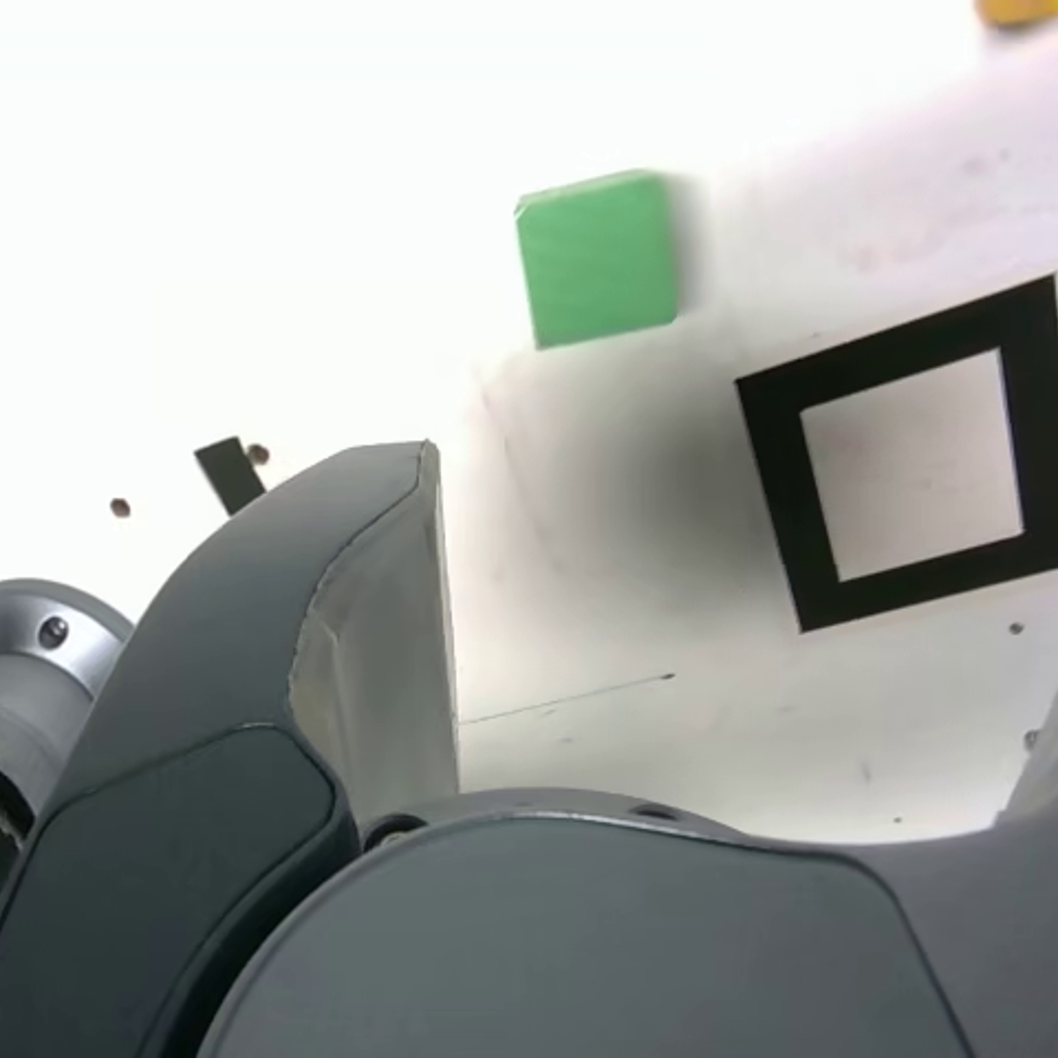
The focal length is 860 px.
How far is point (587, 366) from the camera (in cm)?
29.1
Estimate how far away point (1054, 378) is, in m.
0.272
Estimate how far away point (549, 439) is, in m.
0.304
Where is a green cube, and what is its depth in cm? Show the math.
Location: (598, 247)
Edges: (587, 181), (612, 333)
Size in pixels = sqrt((612 - 587)**2 + (333 - 181)**2) = 154 px
Actual size ~ 4.1 cm
Depth = focal length * actual size / size in pixels = 860 * 4.1 / 154 = 22.9 cm
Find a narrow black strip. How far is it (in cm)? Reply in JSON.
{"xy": [225, 463], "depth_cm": 32.5}
